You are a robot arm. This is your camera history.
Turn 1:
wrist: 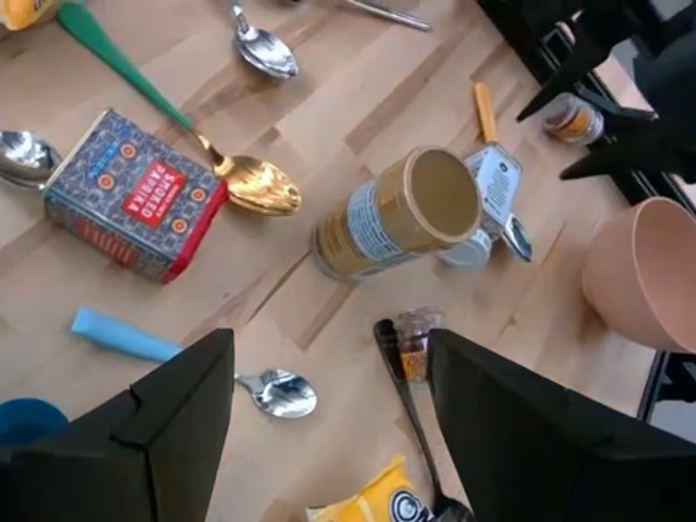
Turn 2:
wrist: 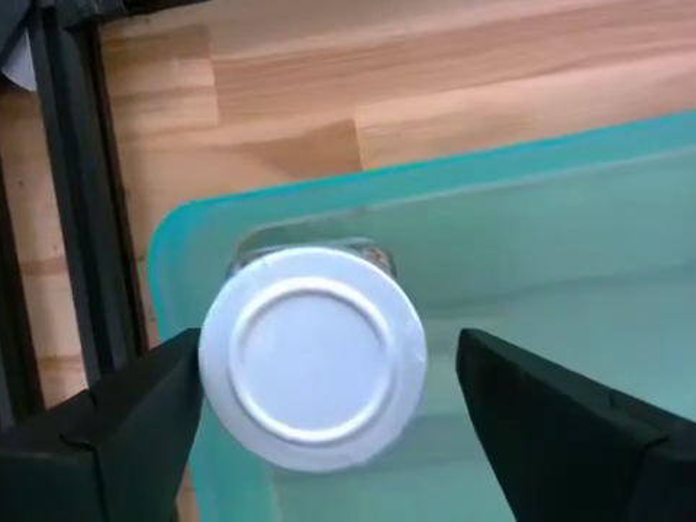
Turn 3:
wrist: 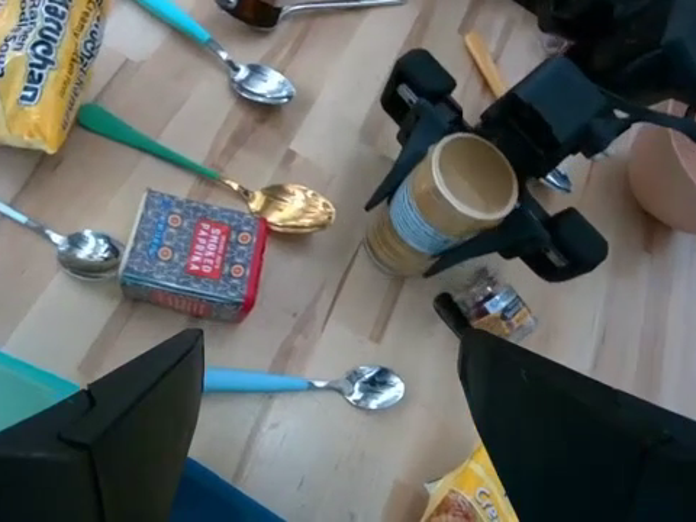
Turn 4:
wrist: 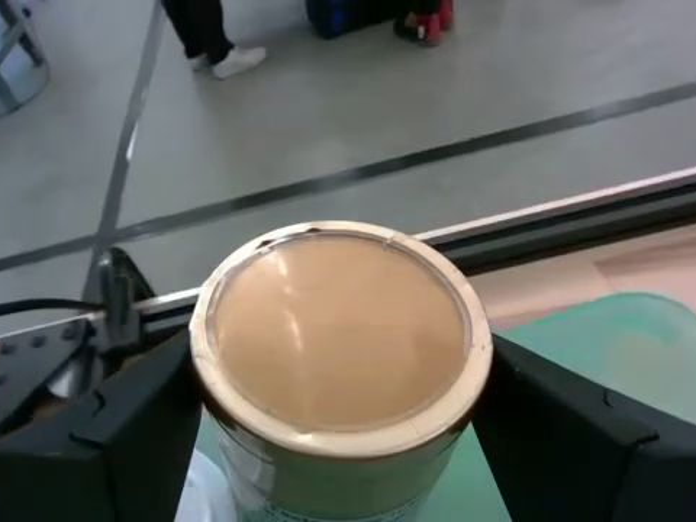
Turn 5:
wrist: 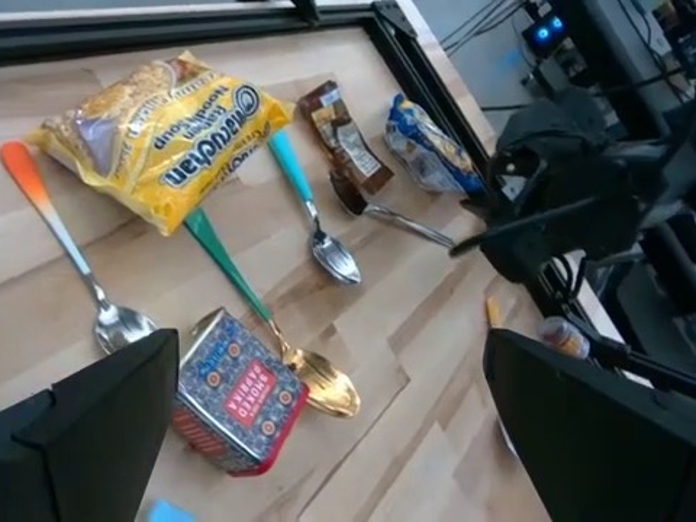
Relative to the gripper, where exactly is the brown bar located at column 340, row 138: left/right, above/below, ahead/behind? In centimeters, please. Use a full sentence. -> Reaching the brown bar located at column 340, row 138 means the fingers travel 3.5 cm right, 1.5 cm up and 38.7 cm forward.
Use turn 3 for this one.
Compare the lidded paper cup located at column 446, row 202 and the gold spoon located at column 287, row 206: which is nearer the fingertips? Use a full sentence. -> Out of the lidded paper cup located at column 446, row 202 and the gold spoon located at column 287, row 206, the TCP is closer to the lidded paper cup.
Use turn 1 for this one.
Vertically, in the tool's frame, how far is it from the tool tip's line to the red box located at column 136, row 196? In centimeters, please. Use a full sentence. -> In the eye-in-hand camera, the up/down gap between the gripper's aim and the red box located at column 136, row 196 is 0.4 cm up.
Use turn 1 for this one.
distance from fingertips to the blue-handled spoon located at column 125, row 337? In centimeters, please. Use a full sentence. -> The straight-line distance between the gripper tips and the blue-handled spoon located at column 125, row 337 is 18.8 cm.
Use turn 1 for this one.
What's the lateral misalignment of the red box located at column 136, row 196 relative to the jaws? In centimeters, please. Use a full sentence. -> Centering the tool tip on the red box located at column 136, row 196 calls for a sideways translation of 9.5 cm left.
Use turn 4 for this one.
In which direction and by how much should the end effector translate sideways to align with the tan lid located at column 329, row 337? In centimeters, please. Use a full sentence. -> The left-right offset of the tan lid located at column 329, row 337 with respect to the end effector is 0.3 cm left.
